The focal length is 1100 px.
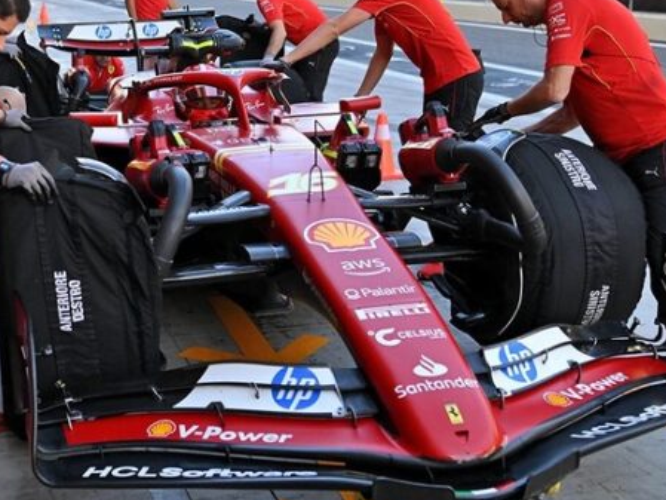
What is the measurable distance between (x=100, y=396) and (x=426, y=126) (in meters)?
2.39

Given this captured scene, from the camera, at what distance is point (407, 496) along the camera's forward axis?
9.92 ft

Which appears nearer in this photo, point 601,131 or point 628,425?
point 628,425

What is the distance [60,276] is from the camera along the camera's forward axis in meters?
3.75

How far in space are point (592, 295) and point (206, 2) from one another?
107ft

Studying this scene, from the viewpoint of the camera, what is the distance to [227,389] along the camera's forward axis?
351 centimetres

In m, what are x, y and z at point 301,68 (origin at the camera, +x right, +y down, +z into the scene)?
(-0.26, -1.52, 9.24)

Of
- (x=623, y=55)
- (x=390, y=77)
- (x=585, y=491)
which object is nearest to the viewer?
(x=585, y=491)

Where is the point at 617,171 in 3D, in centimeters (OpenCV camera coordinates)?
(115, -32, 457)

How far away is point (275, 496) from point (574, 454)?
46.8 inches

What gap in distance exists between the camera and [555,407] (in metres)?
3.53

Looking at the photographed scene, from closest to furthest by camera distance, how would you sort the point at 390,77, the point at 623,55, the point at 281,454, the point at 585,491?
the point at 281,454
the point at 585,491
the point at 623,55
the point at 390,77

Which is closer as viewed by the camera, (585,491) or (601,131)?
(585,491)

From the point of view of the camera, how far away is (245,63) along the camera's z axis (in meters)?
7.52

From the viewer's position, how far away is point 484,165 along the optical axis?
4327 mm

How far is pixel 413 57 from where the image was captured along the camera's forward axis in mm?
6679

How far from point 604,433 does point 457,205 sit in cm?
163

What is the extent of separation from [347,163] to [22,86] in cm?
356

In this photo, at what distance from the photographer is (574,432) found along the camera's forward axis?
3.41 metres

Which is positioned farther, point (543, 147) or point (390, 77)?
point (390, 77)

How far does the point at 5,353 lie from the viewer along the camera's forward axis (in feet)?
13.9

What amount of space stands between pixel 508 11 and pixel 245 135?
1450 millimetres

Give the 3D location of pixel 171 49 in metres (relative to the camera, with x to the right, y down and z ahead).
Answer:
(-1.12, -1.39, 7.55)
